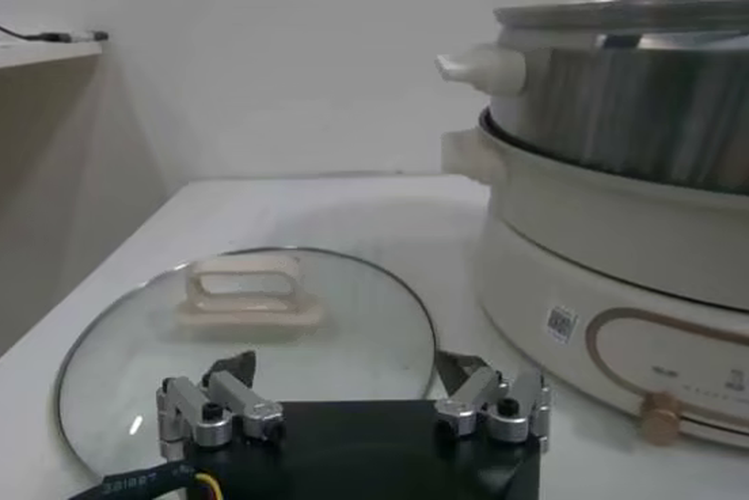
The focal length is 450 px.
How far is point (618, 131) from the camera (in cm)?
20.5
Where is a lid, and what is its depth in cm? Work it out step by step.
Location: (356, 355)
Endpoints: (54, 394), (421, 301)
Span in the image = √((421 - 54)² + (394 - 301)²) = 379 px
Physical span ≈ 28.7 cm
Depth = focal length × physical span / span in the image = 450 × 28.7 / 379 = 34.1 cm
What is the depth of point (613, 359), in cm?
24.4
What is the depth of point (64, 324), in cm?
39.0
